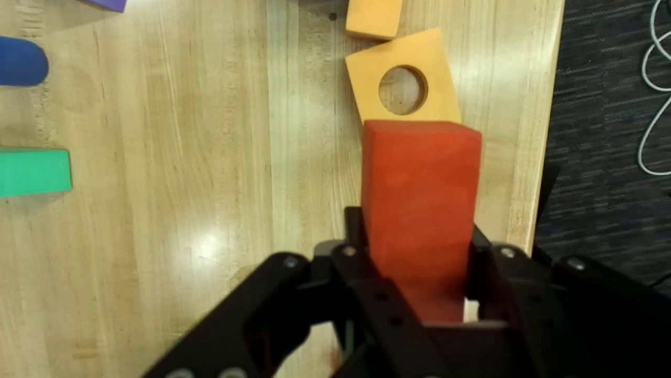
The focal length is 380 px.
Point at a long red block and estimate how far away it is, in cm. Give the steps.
Pixel: (422, 173)
Opposite edges: (364, 220), (472, 223)
Size in the image = sqrt((472 - 364)^2 + (223 - 220)^2) = 108 px
Physical size ≈ 3.8 cm
Distance from the camera = focal length * physical size / size in the image = 380 * 3.8 / 108 = 13.4 cm
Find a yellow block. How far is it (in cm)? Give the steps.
Pixel: (440, 86)
Opposite edges: (354, 98), (451, 75)
Size in the image = sqrt((451 - 354)^2 + (98 - 75)^2) = 100 px
Physical size ≈ 7.6 cm
Distance from the camera = focal length * physical size / size in the image = 380 * 7.6 / 100 = 28.9 cm
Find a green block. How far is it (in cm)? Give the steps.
Pixel: (34, 171)
Opposite edges: (36, 148), (36, 194)
Size in the image = 194 - 148 = 46 px
Physical size ≈ 4.0 cm
Distance from the camera = focal length * physical size / size in the image = 380 * 4.0 / 46 = 33.0 cm
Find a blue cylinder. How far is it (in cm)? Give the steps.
Pixel: (21, 61)
Opposite edges: (24, 40), (24, 86)
Size in the image = 86 - 40 = 46 px
Physical size ≈ 3.7 cm
Distance from the camera = focal length * physical size / size in the image = 380 * 3.7 / 46 = 30.6 cm
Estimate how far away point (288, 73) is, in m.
0.320
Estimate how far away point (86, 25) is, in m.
0.320
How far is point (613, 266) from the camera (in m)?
1.395
